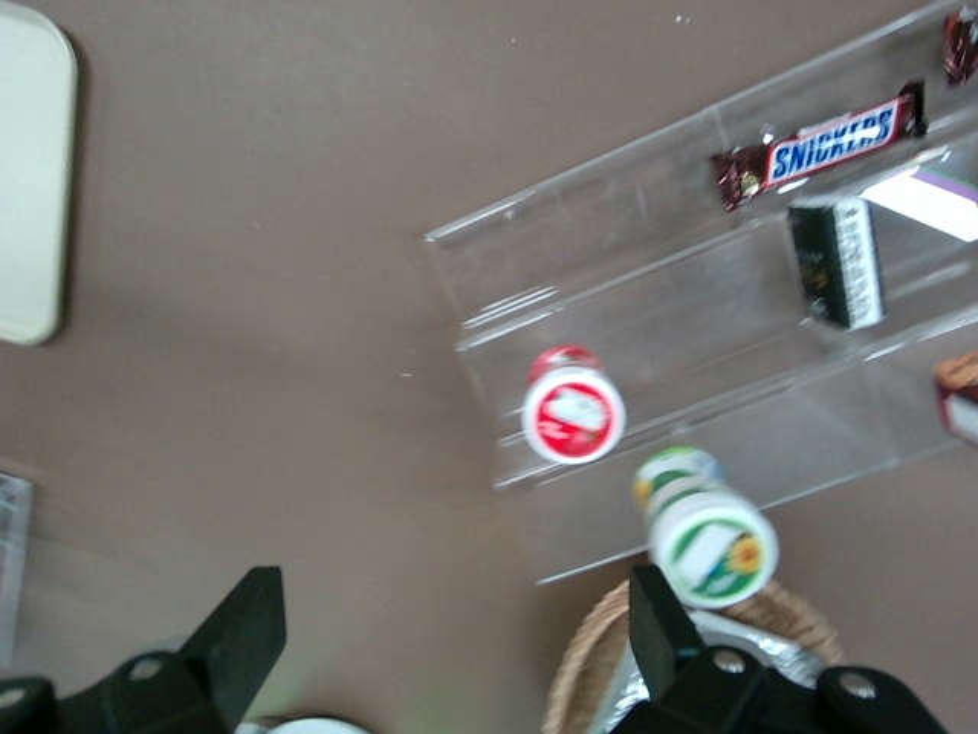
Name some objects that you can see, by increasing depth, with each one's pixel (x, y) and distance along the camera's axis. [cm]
white green bottle: [715, 549]; 27.7 cm
white round object: [572, 415]; 33.0 cm
black box: [841, 274]; 33.2 cm
Snickers bar: [743, 173]; 41.5 cm
white plastic tray: [37, 63]; 46.4 cm
clear acrylic display rack: [631, 254]; 47.4 cm
brown wicker basket: [589, 665]; 52.8 cm

